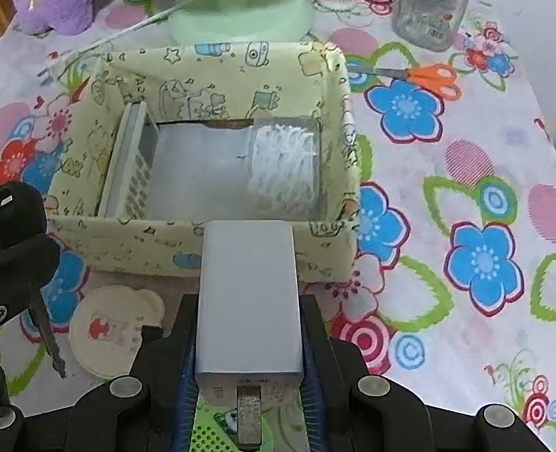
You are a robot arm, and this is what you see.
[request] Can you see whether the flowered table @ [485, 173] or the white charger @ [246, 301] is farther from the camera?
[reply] the flowered table
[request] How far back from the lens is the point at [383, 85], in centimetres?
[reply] around 40.4cm
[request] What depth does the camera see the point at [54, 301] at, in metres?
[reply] around 0.303m
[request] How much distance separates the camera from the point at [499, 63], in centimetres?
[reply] around 42.6cm
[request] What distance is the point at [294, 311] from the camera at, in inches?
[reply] around 3.9in
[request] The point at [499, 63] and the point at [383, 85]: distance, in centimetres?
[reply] around 17.1cm
